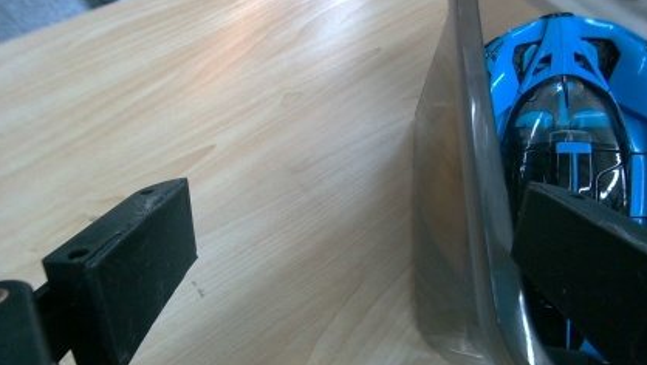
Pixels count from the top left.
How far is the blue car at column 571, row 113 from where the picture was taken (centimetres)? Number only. 13.1
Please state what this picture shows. The picture shows a blue and black toy car in a translucent container on a light wood-grain surface, with black gripper fingers at the edges of the view.
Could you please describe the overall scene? A gripper with two black fingers is positioned above a light wood-grain surface. On the right, a translucent container holds a blue and black toy car, and one of the fingers partly covers the view of it. Much of the remaining surface is bare.
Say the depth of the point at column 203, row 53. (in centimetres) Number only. 29.7
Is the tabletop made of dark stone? No, the tabletop has a light wood-grain appearance.
